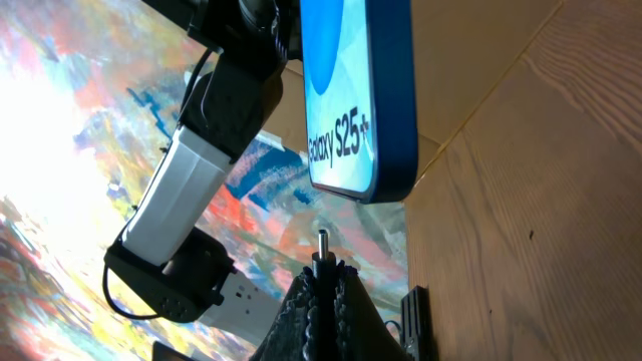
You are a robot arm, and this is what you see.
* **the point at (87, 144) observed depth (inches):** 44.9
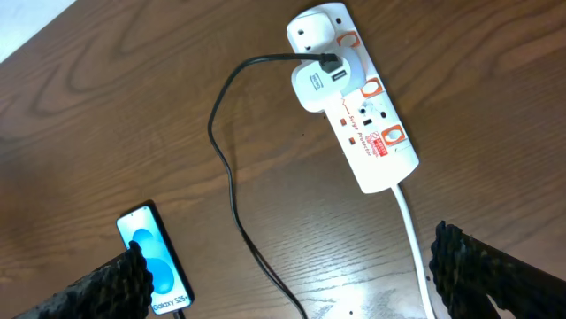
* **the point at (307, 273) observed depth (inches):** 14.1
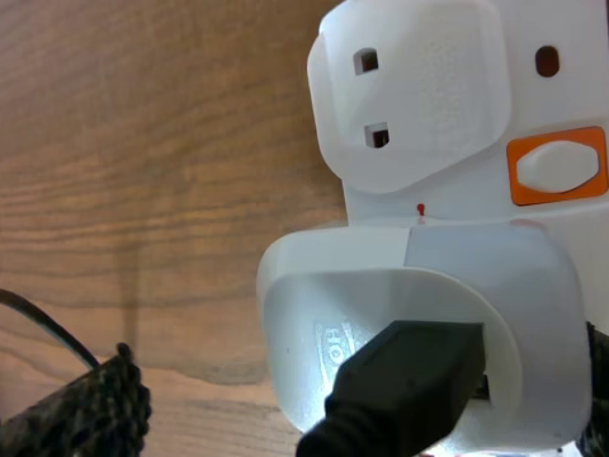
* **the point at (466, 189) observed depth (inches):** 3.7
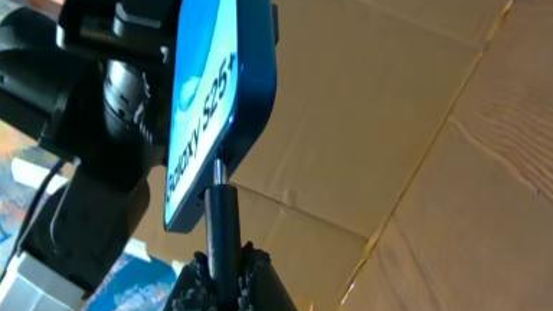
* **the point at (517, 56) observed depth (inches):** 27.5
